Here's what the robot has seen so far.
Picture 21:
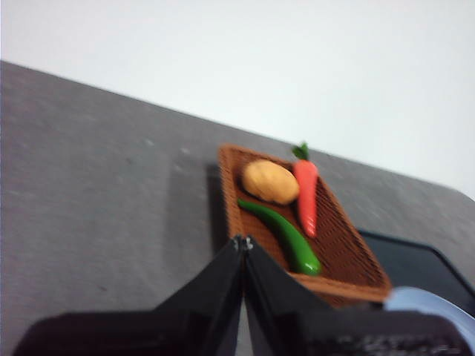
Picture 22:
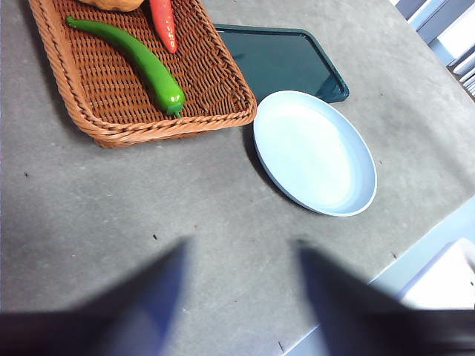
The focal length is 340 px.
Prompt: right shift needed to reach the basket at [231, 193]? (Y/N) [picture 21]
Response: N.

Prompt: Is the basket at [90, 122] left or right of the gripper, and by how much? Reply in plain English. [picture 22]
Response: The side-to-side move that centers the gripper on the basket at [90, 122] is 12.5 centimeters to the left.

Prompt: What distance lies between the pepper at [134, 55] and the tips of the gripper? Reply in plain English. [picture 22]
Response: The gap from the gripper tips to the pepper at [134, 55] is around 31.2 centimeters.

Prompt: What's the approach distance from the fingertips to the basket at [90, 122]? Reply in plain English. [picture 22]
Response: The forward offset of the basket at [90, 122] from the gripper's fingertips along the gripper's axis is 15.9 centimeters.

